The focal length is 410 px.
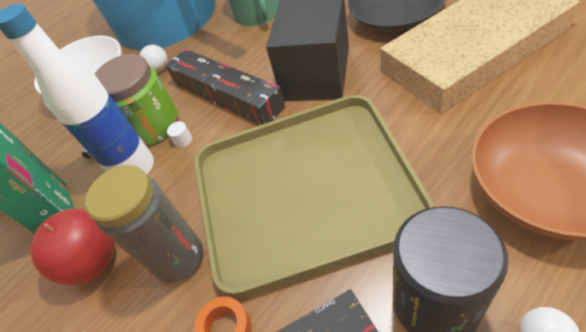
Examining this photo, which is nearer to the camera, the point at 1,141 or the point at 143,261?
the point at 143,261

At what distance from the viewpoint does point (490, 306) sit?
0.362m

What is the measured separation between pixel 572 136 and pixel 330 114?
0.260m

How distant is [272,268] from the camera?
417 millimetres

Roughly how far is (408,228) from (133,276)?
1.002 feet

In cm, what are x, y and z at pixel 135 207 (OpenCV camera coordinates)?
(-12.8, 3.4, 33.2)

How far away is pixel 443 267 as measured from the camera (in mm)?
279

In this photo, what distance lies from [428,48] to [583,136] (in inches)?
7.60

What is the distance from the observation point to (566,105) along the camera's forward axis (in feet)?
1.392

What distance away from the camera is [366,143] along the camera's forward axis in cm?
49.3

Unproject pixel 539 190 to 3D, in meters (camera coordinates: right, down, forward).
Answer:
(0.243, 0.024, 0.416)

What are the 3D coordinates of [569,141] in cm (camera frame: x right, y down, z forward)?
(28.3, -2.5, 43.4)

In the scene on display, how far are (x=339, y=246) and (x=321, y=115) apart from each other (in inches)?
7.31

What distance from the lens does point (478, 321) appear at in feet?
1.025

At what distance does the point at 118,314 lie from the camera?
1.378 feet

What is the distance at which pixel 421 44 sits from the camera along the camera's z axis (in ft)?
1.722

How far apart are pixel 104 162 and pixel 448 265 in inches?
15.81

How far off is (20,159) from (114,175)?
0.170 metres

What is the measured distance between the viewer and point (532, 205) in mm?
408
